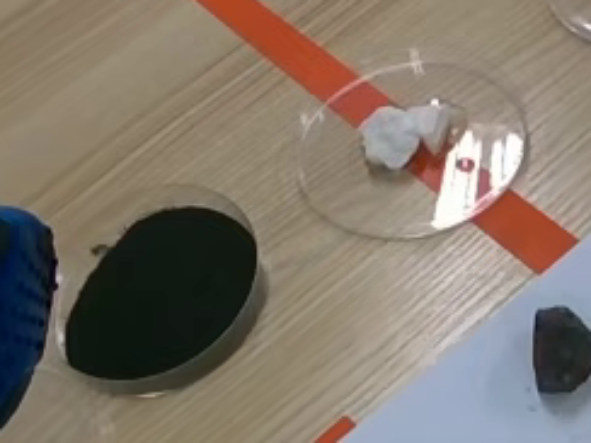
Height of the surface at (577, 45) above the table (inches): 0
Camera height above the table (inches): 11
